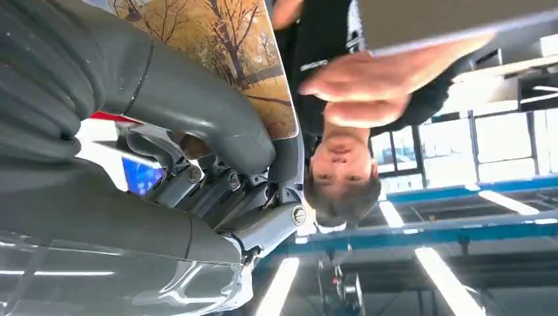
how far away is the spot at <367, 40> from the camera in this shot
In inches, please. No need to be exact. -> 8 in
